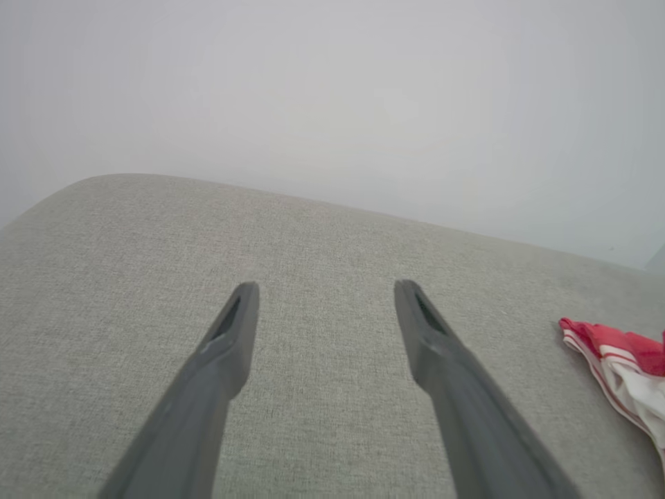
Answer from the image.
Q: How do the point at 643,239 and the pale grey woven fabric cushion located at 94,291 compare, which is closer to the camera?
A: The pale grey woven fabric cushion located at 94,291, it seems.
